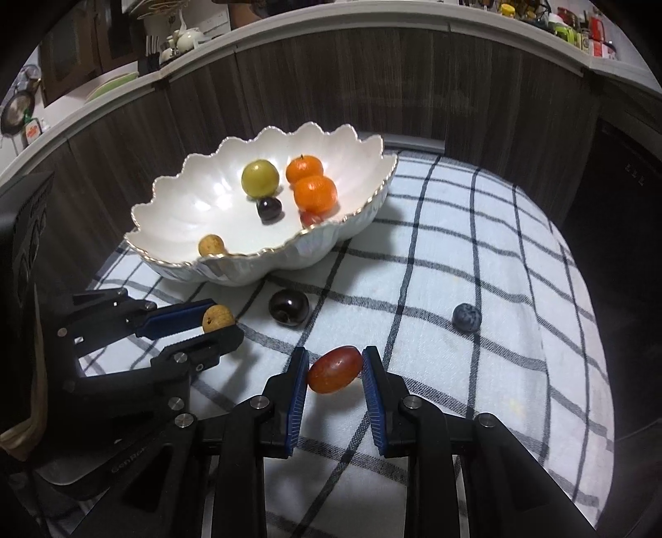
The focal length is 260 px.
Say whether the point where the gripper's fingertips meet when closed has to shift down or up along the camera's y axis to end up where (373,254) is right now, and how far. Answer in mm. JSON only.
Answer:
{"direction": "up", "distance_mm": 64}

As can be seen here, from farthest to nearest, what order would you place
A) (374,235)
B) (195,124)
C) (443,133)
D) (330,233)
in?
(195,124) > (443,133) > (374,235) > (330,233)

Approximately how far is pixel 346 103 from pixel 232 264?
24.69 inches

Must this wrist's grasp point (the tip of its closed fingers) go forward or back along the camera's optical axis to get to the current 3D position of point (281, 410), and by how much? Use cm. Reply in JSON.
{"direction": "back", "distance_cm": 5.0}

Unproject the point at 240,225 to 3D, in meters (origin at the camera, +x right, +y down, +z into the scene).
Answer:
(-0.104, -0.066, 0.264)

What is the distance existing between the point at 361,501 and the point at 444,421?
83 mm

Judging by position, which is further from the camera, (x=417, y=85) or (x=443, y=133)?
(x=443, y=133)

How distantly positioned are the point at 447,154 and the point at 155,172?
1.000 m

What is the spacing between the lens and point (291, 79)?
531mm

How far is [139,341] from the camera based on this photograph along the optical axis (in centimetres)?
18.1

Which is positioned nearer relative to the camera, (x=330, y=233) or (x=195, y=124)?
(x=330, y=233)

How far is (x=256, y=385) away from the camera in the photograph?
0.506 ft

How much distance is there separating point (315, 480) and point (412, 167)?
1.210 feet

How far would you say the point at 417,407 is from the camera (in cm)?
7.5

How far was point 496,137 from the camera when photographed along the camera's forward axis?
46.8 cm

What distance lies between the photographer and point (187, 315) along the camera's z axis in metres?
0.143

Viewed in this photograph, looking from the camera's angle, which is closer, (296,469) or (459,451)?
(459,451)

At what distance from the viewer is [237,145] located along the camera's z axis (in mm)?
315

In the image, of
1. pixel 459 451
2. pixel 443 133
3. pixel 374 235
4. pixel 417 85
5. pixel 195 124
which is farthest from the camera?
pixel 195 124

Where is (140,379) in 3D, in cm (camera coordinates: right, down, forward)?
(-8.5, 4.1, 8.3)

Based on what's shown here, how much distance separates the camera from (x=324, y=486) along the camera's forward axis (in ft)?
0.356

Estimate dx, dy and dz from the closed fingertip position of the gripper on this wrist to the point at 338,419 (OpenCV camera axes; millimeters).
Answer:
(1, 42, 7)

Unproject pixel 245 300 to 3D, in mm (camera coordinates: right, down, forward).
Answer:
(-74, 12, 204)

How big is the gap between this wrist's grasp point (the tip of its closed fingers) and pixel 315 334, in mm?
50

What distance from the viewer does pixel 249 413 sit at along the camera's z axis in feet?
0.239

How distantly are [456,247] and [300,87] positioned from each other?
2.103 feet

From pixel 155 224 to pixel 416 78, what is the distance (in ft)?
2.026
